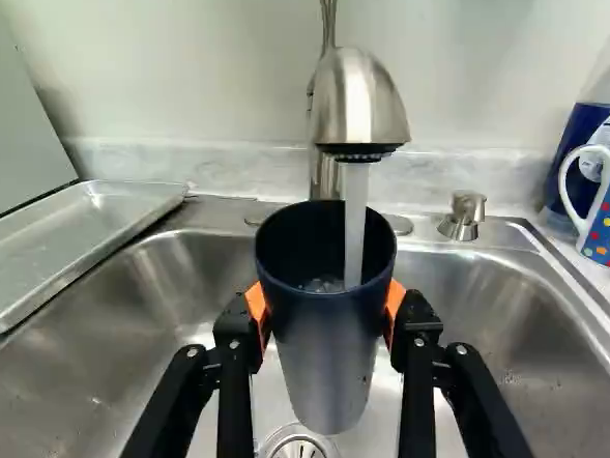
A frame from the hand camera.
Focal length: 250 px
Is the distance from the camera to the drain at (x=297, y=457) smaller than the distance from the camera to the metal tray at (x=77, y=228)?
Yes
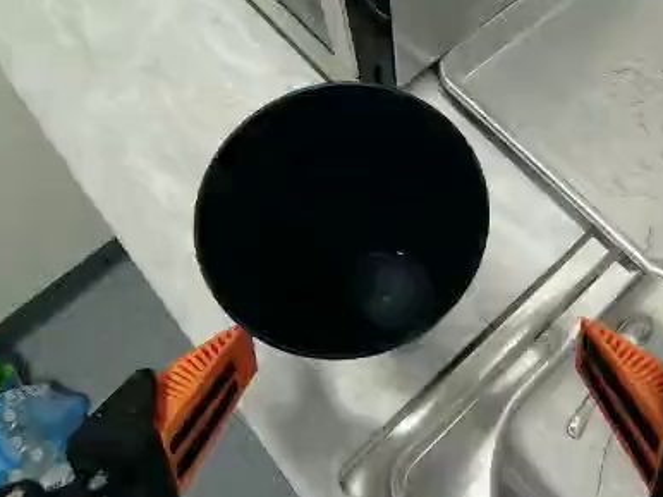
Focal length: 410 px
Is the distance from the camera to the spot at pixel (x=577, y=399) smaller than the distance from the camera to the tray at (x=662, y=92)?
No
